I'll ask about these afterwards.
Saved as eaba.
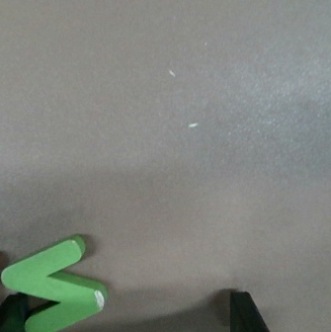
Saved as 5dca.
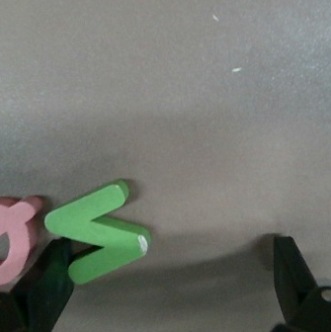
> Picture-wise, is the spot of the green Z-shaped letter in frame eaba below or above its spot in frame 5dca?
below
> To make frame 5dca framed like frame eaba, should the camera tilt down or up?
up
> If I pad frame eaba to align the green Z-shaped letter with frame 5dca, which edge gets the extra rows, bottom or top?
bottom
